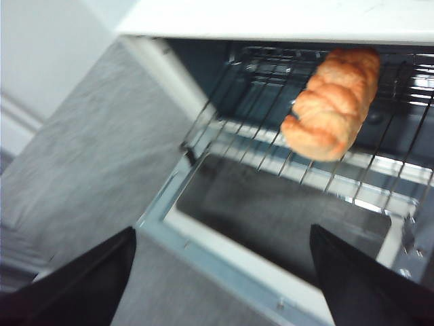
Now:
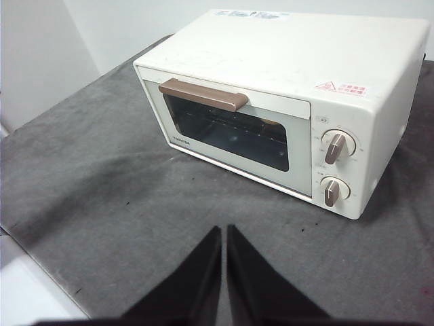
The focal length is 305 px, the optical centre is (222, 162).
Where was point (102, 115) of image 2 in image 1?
[120, 98]
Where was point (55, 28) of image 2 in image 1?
out of view
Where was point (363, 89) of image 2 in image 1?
out of view
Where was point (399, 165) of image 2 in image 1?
out of view
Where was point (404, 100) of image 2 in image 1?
out of view
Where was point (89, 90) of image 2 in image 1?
[101, 68]
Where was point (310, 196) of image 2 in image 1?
out of view
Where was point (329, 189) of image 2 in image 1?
out of view
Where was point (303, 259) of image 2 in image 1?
out of view
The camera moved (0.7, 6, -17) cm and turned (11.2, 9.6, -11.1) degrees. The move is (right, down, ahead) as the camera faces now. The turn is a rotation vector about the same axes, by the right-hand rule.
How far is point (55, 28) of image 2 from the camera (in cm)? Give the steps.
Same point in image 1: out of view, so can't triangulate
Estimated depth ≈ 139.1 cm
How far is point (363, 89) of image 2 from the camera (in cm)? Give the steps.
Same point in image 1: out of view, so can't triangulate
Estimated depth ≈ 31.0 cm
